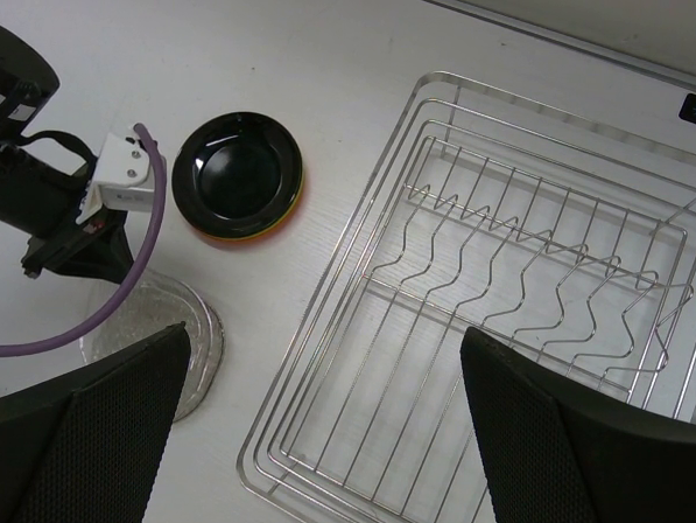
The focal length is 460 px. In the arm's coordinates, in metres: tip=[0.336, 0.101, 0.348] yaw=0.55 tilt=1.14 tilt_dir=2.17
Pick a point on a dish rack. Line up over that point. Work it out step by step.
Dish rack: at (354, 466)
Where the gripper would land: (374, 381)
Gap right in the image ≈ -0.020 m
Gap up in the image ≈ -0.084 m
Image right, in the arm's axes = (cos(yaw), sin(yaw)) = (cos(0.55), sin(0.55)) = (0.853, 0.523)
Image up, in the arm's axes = (-sin(yaw), cos(yaw)) = (-0.523, 0.853)
Move = gap right × image right + gap up × image up = -0.020 × (0.853, 0.523) + (-0.084) × (-0.523, 0.853) = (0.027, -0.082) m
New position = tip + move = (0.336, 0.101) + (0.027, -0.082) = (0.363, 0.019) m
Distance to move = √(0.027² + (-0.082)²) = 0.086 m
Already lined up (within 0.02 m)? 0.086 ≥ 0.02, so no
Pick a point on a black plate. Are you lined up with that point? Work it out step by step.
Black plate: at (238, 171)
Where the gripper would land: (374, 381)
Gap right in the image ≈ -0.152 m
Gap up in the image ≈ 0.234 m
Image right, in the arm's axes = (cos(yaw), sin(yaw)) = (cos(0.55), sin(0.55)) = (0.853, 0.523)
Image up, in the arm's axes = (-sin(yaw), cos(yaw)) = (-0.523, 0.853)
Move = gap right × image right + gap up × image up = -0.152 × (0.853, 0.523) + 0.234 × (-0.523, 0.853) = (-0.252, 0.120) m
New position = tip + move = (0.336, 0.101) + (-0.252, 0.120) = (0.084, 0.221) m
Distance to move = √((-0.252)² + 0.120²) = 0.279 m
Lined up (within 0.02 m)? 0.279 ≥ 0.02, so no
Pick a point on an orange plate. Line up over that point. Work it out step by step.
Orange plate: at (255, 228)
Where the gripper would land: (374, 381)
Gap right in the image ≈ -0.127 m
Gap up in the image ≈ 0.161 m
Image right, in the arm's axes = (cos(yaw), sin(yaw)) = (cos(0.55), sin(0.55)) = (0.853, 0.523)
Image up, in the arm's axes = (-sin(yaw), cos(yaw)) = (-0.523, 0.853)
Move = gap right × image right + gap up × image up = -0.127 × (0.853, 0.523) + 0.161 × (-0.523, 0.853) = (-0.193, 0.071) m
New position = tip + move = (0.336, 0.101) + (-0.193, 0.071) = (0.143, 0.172) m
Distance to move = √((-0.193)² + 0.071²) = 0.206 m
Already lined up (within 0.02 m)? 0.206 ≥ 0.02, so no
